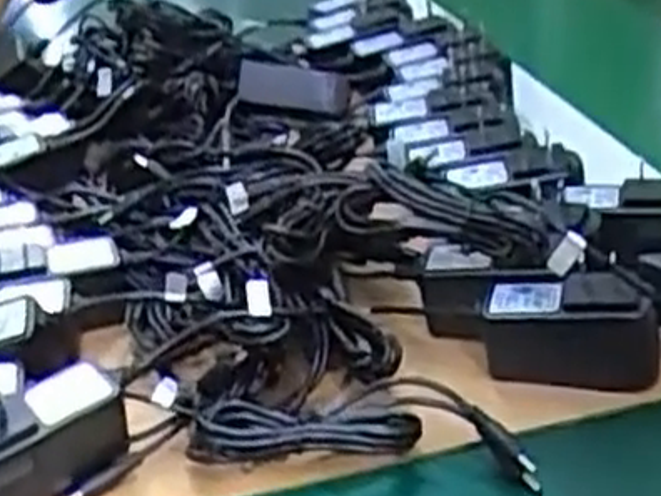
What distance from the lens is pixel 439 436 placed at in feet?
1.55

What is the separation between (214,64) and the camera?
70.5 cm

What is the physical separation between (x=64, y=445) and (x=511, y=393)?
0.19m

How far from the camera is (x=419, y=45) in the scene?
73.5 centimetres

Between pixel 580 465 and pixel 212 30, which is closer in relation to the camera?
pixel 580 465

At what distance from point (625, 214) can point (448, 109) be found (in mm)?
134

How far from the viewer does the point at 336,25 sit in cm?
79.8

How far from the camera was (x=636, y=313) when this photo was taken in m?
0.47

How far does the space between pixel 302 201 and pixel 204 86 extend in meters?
0.19

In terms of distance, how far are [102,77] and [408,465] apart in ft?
1.21

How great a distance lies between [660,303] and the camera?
0.48 metres

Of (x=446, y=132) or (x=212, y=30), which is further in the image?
(x=212, y=30)

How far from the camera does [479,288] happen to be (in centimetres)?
51.5

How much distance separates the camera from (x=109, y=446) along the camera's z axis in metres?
0.47

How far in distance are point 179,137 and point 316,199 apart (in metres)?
0.12

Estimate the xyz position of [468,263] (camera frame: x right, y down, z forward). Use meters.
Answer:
(0.062, 0.007, 0.523)

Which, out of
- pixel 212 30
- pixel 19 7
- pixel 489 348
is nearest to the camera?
pixel 489 348

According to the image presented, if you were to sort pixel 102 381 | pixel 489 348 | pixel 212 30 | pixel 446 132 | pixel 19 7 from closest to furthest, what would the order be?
pixel 102 381
pixel 489 348
pixel 446 132
pixel 212 30
pixel 19 7

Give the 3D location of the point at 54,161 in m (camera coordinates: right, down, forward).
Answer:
(-0.178, -0.056, 0.748)

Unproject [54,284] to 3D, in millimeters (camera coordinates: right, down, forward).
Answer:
(-126, 17, 530)

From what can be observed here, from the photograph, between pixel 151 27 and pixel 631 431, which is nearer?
pixel 631 431

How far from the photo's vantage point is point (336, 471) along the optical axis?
467 mm

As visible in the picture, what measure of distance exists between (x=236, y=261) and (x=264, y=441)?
0.312 ft
